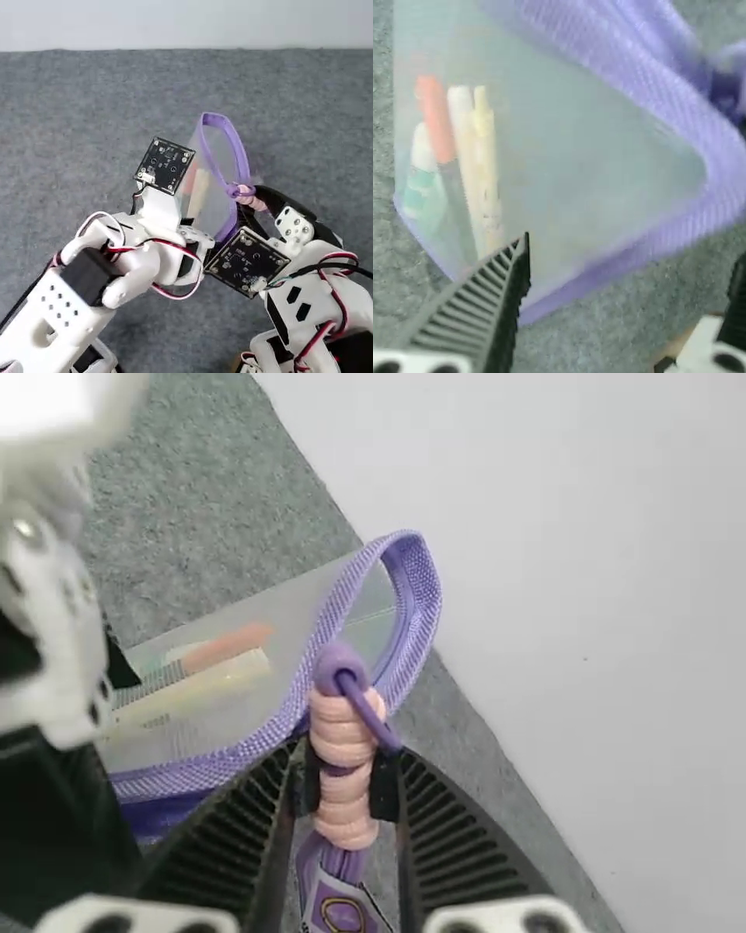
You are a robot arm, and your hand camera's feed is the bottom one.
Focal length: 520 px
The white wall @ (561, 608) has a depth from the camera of 48 cm.
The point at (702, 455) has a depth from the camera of 39 cm.
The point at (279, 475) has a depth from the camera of 50 cm.
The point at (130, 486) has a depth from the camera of 38 cm.
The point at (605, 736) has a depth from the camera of 51 cm.
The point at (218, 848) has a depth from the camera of 9 cm.
